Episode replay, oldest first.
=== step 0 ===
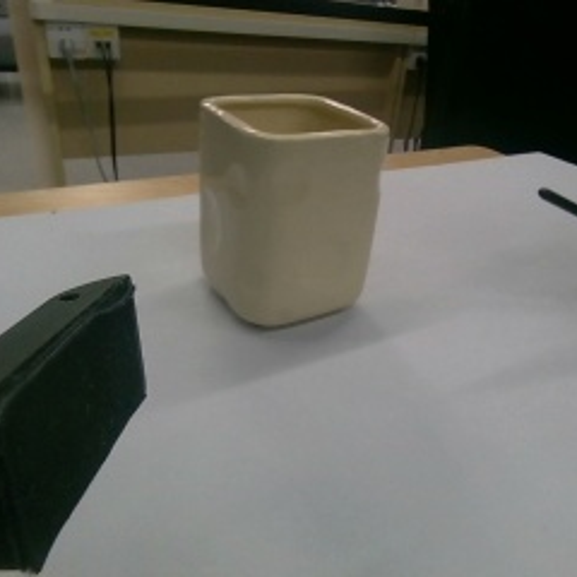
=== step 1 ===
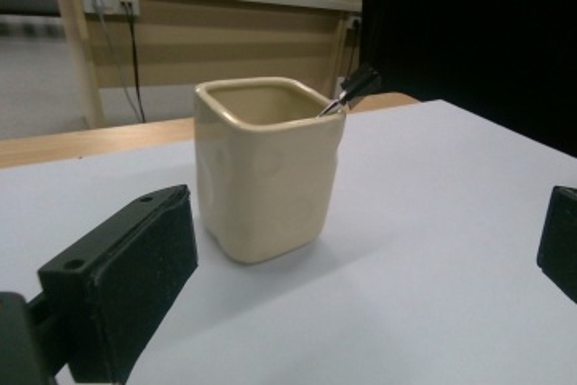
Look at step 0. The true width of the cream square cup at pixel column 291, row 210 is 9.6 centimeters.
